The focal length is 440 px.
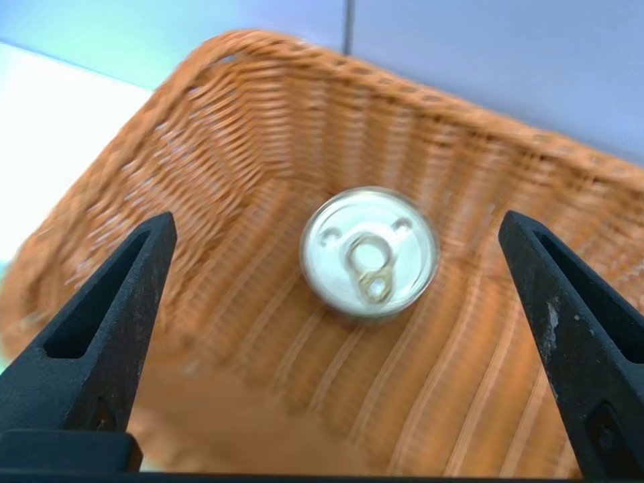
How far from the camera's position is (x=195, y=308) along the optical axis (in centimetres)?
25.0

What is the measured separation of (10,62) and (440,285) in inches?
15.23

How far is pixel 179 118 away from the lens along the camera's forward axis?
0.22 m

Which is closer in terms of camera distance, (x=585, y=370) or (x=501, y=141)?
(x=585, y=370)

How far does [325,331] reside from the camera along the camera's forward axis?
0.808 feet

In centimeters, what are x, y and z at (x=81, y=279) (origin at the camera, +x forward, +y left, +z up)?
(19.6, 11.2, -1.8)

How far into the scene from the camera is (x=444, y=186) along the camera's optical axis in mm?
240

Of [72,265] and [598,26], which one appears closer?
[598,26]

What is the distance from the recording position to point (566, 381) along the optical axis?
0.09 meters

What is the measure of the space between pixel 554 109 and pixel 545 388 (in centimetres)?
14.1

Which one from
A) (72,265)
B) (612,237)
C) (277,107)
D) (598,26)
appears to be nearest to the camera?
(598,26)

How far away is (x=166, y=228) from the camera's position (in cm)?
11.1

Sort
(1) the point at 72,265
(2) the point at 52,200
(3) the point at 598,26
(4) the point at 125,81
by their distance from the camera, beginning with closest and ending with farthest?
1. (3) the point at 598,26
2. (1) the point at 72,265
3. (2) the point at 52,200
4. (4) the point at 125,81

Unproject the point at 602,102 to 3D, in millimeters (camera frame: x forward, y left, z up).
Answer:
(195, -122, 60)

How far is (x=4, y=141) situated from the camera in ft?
1.03

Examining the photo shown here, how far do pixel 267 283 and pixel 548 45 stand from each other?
0.18m

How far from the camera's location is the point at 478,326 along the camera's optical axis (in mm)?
249

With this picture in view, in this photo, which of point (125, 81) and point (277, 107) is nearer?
point (277, 107)

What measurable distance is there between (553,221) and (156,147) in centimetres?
20.2

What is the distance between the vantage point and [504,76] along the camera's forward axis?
8.03 inches

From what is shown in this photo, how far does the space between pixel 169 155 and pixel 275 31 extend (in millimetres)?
88

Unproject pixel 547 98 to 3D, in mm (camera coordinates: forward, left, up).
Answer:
(204, -103, 65)

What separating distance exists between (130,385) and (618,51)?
20.7 cm
